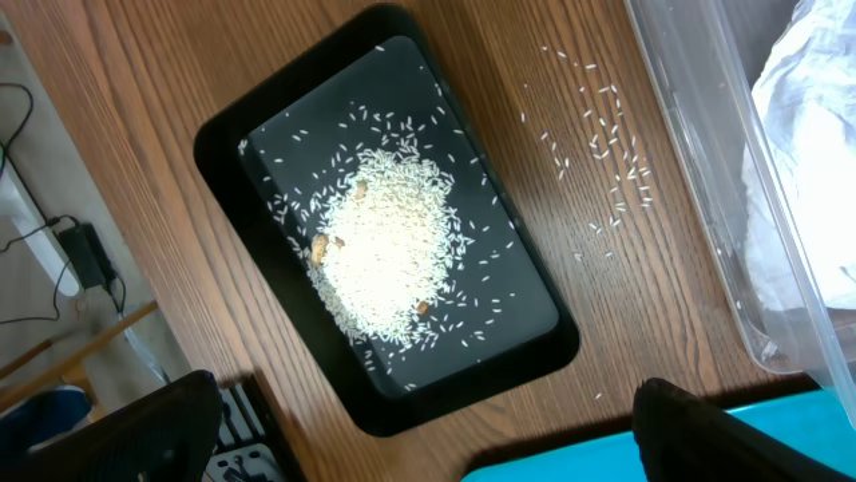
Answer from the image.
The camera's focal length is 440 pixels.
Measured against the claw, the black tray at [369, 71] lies left.
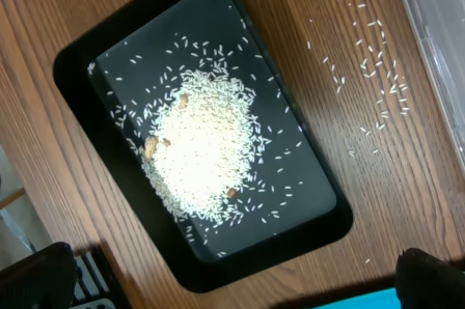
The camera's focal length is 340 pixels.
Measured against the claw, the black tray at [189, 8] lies left.
